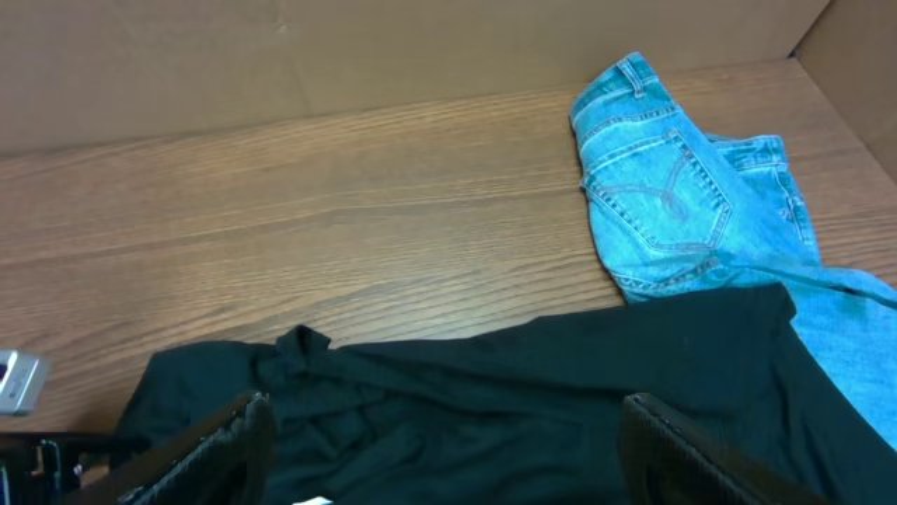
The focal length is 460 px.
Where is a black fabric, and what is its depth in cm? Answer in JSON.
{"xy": [471, 420], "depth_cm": 40.2}
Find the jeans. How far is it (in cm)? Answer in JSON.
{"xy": [698, 216], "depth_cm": 48.5}
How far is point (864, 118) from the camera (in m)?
0.546
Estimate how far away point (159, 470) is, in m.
0.061
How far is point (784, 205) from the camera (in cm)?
49.9
